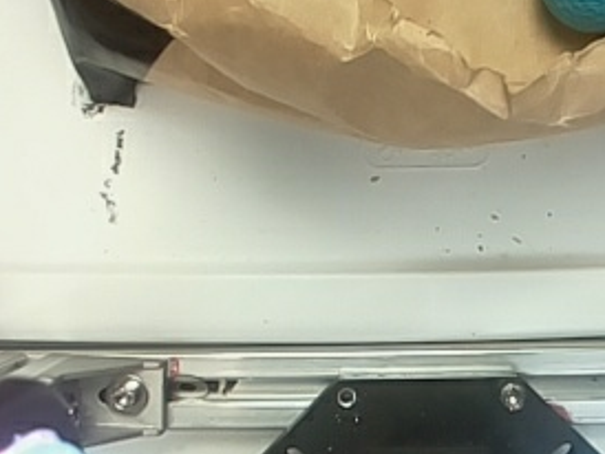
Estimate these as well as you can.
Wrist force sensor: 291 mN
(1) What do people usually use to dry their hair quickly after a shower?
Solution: A hair dryer
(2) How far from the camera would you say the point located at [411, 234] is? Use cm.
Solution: I'd say 27.0 centimetres.
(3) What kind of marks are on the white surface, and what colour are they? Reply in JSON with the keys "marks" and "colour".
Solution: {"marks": "small specks and smudges", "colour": "dark"}
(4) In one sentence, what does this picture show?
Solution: It shows crumpled brown paper on a marked white surface, next to a metal rail with a black plate fixed to it.
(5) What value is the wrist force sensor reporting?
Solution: 291 mN
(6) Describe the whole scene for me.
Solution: Crinkled brown paper, which looks like a bag, lies on a white surface dotted with dark specks, and part of something teal shows in the top right corner. Along the bottom runs a silver metal rail with a black plate and some screws.
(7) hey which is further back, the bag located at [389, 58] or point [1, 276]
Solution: Looks like point [1, 276].
